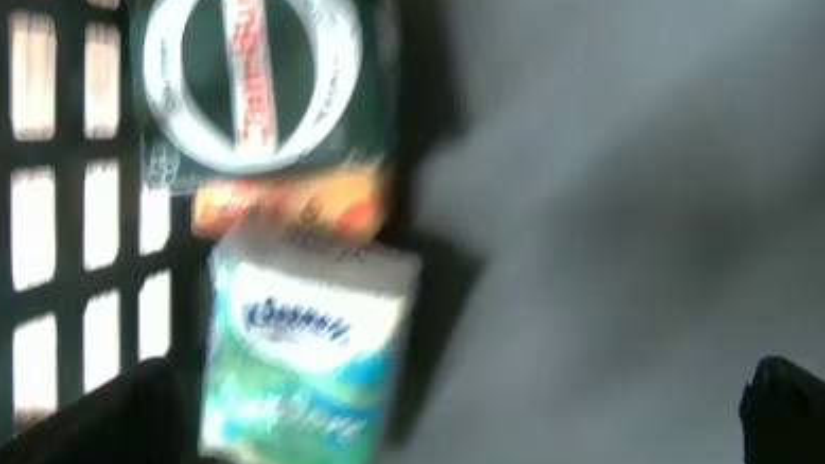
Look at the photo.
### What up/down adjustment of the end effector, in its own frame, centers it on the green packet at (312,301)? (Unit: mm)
45 mm down.

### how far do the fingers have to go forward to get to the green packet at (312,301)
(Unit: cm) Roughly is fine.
8 cm.

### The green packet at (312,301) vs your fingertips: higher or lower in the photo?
Higher.

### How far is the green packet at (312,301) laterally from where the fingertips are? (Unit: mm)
38 mm left.

